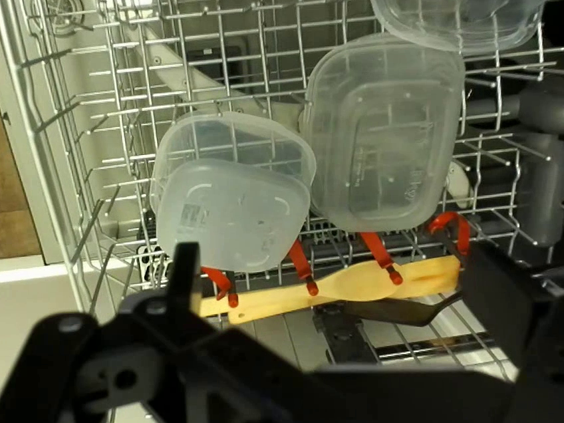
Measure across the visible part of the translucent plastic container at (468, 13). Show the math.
Real size ≈ 15.0 cm
Edge pixels: (375, 13), (540, 13)
Size in pixels = 540 - 375 = 165 px
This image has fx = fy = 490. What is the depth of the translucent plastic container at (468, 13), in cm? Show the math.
Depth = focal length * real size / size in pixels = 490 * 15.0 / 165 = 44.5 cm
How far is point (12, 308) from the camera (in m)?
0.952
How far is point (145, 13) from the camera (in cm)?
50.9
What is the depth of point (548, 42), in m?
0.536
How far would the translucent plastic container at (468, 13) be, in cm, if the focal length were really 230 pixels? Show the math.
Depth = focal length * real size / size in pixels = 230 * 15.0 / 165 = 20.9 cm
